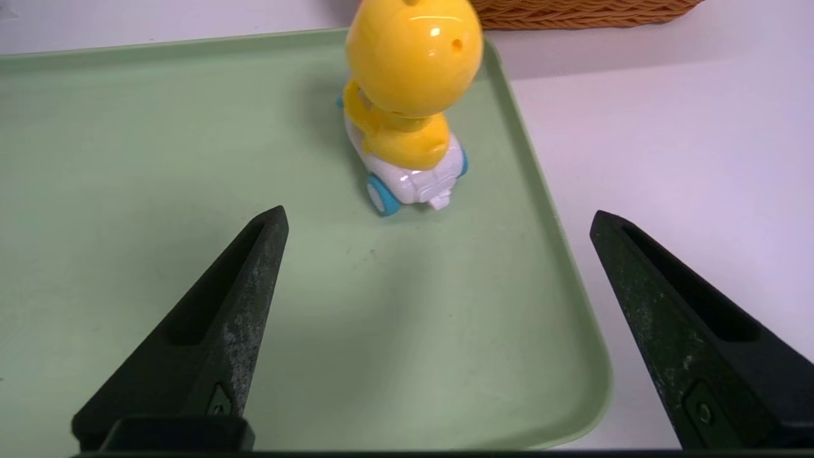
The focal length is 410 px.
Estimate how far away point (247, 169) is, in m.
0.24
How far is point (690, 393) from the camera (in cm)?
7.9
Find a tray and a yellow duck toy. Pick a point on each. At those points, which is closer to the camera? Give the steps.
Tray: pixel (434, 350), depth ≈ 21.5 cm
Yellow duck toy: pixel (414, 45), depth ≈ 14.4 cm
Comparison: 14.4 < 21.5
Closer to the camera: yellow duck toy
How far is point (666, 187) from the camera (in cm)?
27.0
